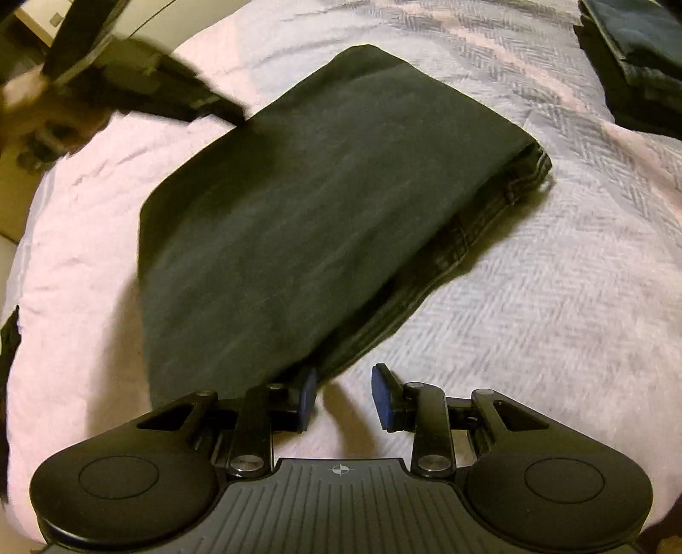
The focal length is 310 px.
How far is the pale quilted bedspread at x=554, y=307 from where the picture was taken?
A) 1.6 centimeters
B) 6.2 centimeters
C) 12.3 centimeters
D) 3.1 centimeters
C
How far is the dark folded garment at x=323, y=204 from where the picture was taken?
A) 29.9 centimeters
B) 17.3 centimeters
B
How far is point x=579, y=367 from where the picture was taken?
A) 10.9 centimeters
B) 20.5 centimeters
C) 38.6 centimeters
D) 5.8 centimeters
A
How far is point x=217, y=524 from where the picture was taken?
A) 6.3 centimeters
B) 2.4 centimeters
C) 3.9 centimeters
D) 10.3 centimeters
C
How far is point x=107, y=419 from where the picture was taken?
A) 45.4 centimeters
B) 21.2 centimeters
B
How far is point x=574, y=149 from where the picture was taken?
A) 14.2 centimeters
B) 9.9 centimeters
A
From point x=574, y=149, how far is the pale quilted bedspread at x=554, y=307?
A) 11.4 centimeters
B) 6.2 centimeters
A
